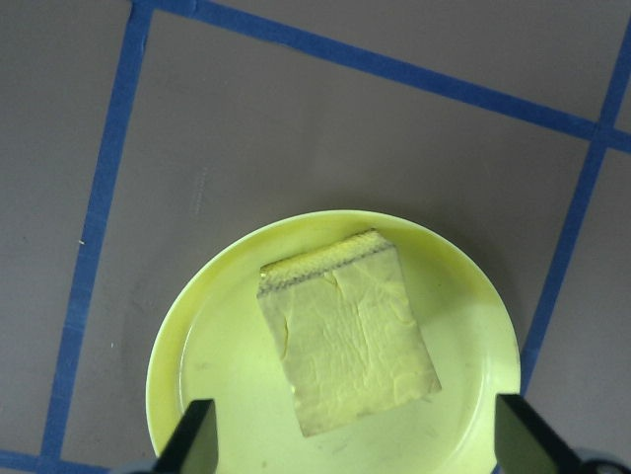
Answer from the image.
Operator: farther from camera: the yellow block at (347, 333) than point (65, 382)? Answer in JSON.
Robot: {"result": false}
